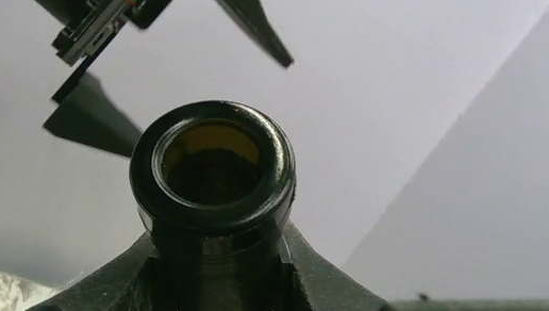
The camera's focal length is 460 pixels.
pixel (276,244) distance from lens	9 cm
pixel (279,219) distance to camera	9 cm
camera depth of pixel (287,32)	66 cm
